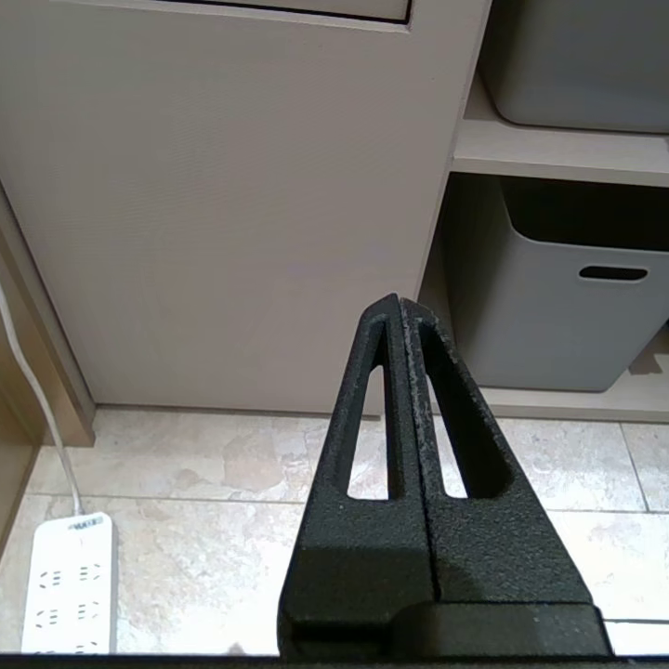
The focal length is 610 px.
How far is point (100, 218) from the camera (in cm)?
60.0
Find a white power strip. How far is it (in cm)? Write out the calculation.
Position in the image: (72, 570)
Endpoints: (29, 581), (115, 585)
Size in pixels = √((115 − 29)² + (585 − 581)²) = 86 px
Actual size ≈ 10.2 cm
Distance = focal length × actual size / size in pixels = 610 × 10.2 / 86 = 72.3 cm
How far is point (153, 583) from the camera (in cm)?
75.4
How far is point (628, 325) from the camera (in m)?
0.78
